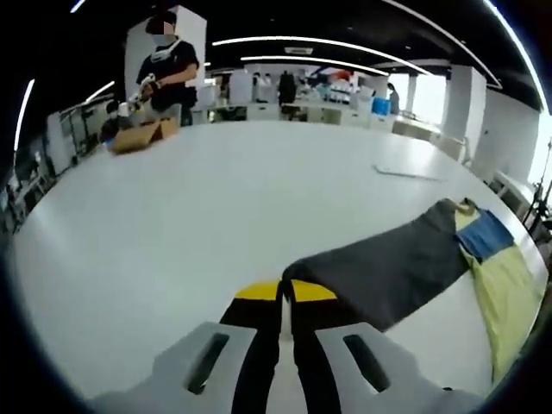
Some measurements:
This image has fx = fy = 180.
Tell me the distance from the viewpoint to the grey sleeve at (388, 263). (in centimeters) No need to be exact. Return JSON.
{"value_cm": 19}
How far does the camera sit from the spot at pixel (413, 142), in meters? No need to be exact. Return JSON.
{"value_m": 0.81}
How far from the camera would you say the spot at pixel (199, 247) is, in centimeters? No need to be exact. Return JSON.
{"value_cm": 23}
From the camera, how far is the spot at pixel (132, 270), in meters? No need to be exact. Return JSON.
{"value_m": 0.18}
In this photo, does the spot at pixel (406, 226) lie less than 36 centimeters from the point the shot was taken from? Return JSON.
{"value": true}
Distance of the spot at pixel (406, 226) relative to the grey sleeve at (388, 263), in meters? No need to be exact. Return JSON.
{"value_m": 0.10}
